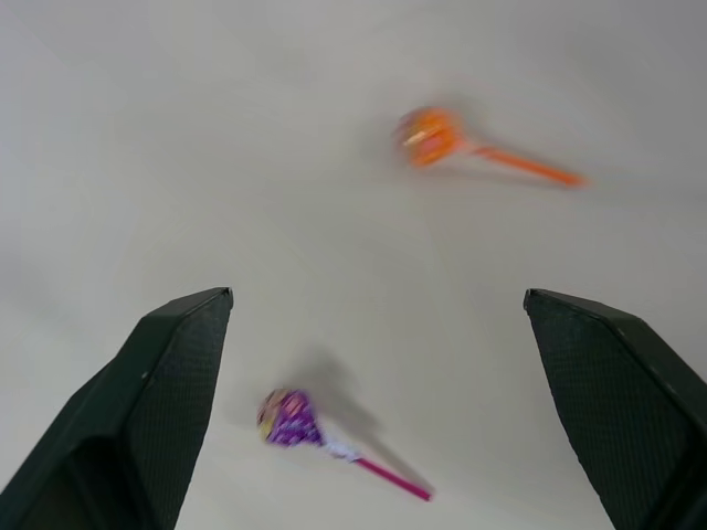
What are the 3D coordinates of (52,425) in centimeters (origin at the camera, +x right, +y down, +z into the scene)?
(-4.1, 2.2, 5.9)

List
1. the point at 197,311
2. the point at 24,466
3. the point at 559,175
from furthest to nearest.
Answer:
1. the point at 559,175
2. the point at 197,311
3. the point at 24,466

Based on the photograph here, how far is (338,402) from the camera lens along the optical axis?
21.6 cm

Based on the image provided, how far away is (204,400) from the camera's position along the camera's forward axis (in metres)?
0.09

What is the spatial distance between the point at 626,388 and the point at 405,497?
0.558 ft

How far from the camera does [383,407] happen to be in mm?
212

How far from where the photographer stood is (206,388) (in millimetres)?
85

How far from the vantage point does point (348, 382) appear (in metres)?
0.21

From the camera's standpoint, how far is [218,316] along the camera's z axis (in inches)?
3.65

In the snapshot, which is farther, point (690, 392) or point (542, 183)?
point (542, 183)

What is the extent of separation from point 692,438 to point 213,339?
8.1cm

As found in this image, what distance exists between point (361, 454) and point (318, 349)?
0.184 ft

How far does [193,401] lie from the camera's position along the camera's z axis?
0.256ft

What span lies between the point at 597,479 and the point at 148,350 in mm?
78

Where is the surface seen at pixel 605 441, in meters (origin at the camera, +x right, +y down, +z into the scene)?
(0.043, 0.030, 0.072)

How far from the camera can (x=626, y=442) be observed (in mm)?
67

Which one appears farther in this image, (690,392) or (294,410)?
(294,410)

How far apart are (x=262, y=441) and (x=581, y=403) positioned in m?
0.17

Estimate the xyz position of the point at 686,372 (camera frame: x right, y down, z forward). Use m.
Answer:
(0.050, 0.016, 0.064)

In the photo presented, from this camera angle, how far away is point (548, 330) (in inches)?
3.72

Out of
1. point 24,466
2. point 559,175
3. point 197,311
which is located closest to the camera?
point 24,466

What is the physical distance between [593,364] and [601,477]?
0.02 meters

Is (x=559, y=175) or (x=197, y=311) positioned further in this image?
(x=559, y=175)
